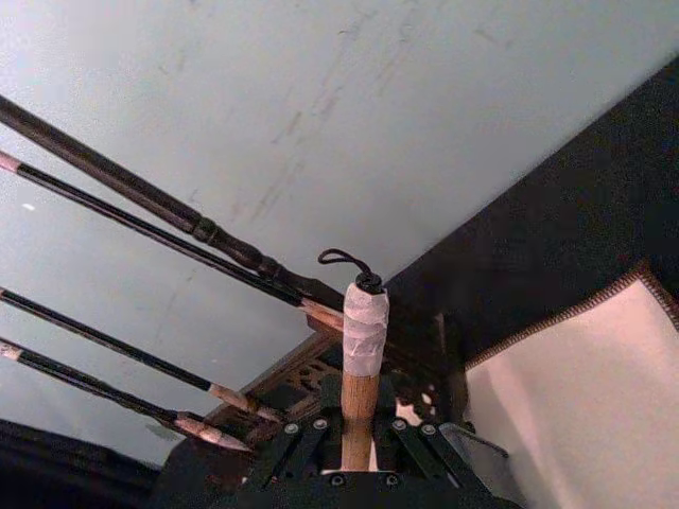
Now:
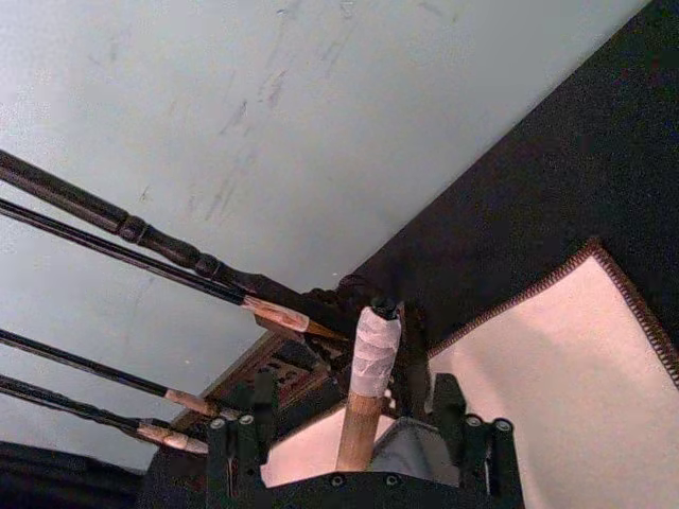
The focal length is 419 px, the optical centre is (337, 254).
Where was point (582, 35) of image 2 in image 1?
[632, 65]
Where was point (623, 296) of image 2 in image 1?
[671, 319]
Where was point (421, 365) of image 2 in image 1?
[459, 376]
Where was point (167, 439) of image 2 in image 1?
[201, 433]
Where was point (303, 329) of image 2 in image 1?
hidden
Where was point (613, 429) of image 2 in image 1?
[660, 447]
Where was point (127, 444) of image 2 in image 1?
[148, 437]
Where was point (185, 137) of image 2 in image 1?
[238, 144]
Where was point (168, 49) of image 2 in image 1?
[232, 62]
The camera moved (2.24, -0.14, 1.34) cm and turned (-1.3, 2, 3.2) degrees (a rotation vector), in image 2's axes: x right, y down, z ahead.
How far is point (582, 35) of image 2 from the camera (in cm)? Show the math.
Match in image 1: (632, 65)
Lens distortion: small
Corrected for the turn = (632, 65) rotated by (1.3, -2, -3.2) degrees = (603, 42)
Disparity in x = 603 − 582 = 21 px
Pixels from centre = 603 − 337 = 266 px
Depth = (focal length × move right − pixels from centre × move ahead) ÷ disparity = (419 × 2.24 − 266 × 1.34) ÷ 21 = (938.56 − 356.44) ÷ 21 = 582.12 ÷ 21 = 27.7 cm
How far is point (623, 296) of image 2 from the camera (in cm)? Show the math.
Match in image 1: (671, 319)
Lens distortion: small
Corrected for the turn = (671, 319) rotated by (1.3, -2, -3.2) degrees = (650, 290)
Disparity in x = 650 − 623 = 27 px
Pixels from centre = 650 − 337 = 313 px
Depth = (focal length × move right − pixels from centre × move ahead) ÷ disparity = (419 × 2.24 − 313 × 1.34) ÷ 27 = (938.56 − 419.42) ÷ 27 = 519.14 ÷ 27 = 19.2 cm
